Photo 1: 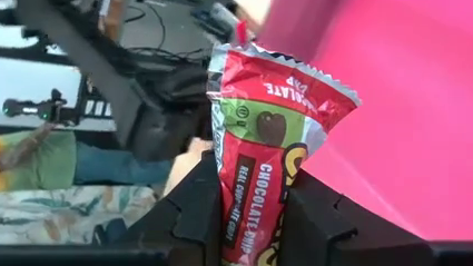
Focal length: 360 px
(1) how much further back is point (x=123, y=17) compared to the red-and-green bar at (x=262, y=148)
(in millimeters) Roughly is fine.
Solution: 1184
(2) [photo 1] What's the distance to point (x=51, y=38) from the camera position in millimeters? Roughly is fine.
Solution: 393
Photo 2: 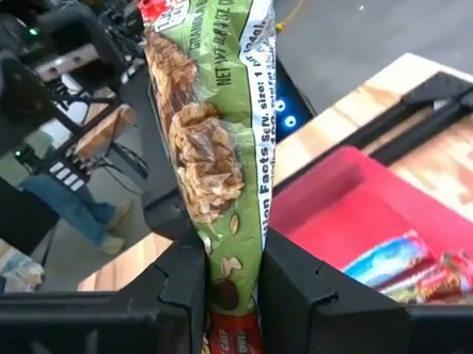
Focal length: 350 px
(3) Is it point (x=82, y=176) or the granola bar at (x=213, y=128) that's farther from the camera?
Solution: point (x=82, y=176)
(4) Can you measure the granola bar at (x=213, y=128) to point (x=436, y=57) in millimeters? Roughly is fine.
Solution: 2111
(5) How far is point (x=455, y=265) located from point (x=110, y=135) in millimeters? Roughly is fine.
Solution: 1341
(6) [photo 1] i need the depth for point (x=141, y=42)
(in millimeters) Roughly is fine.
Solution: 1804
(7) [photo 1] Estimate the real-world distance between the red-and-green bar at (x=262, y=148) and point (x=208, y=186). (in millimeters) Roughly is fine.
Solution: 15
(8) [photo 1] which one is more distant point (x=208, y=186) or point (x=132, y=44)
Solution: point (x=132, y=44)
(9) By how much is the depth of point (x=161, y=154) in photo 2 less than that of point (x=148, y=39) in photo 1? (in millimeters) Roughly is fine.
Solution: 1411
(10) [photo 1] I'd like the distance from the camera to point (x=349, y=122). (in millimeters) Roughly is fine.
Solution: 319
